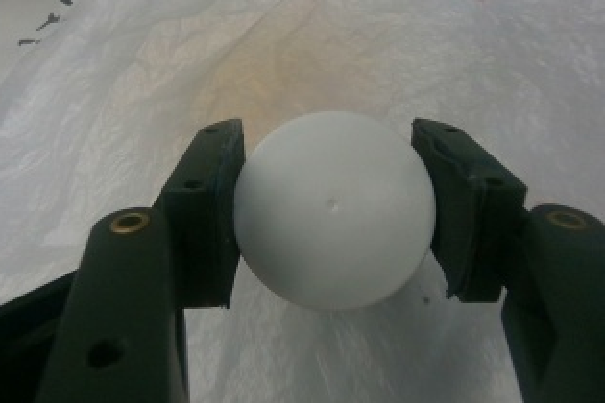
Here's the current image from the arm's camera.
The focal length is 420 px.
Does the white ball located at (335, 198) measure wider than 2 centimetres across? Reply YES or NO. YES
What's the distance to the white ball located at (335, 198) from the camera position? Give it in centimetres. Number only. 7.5
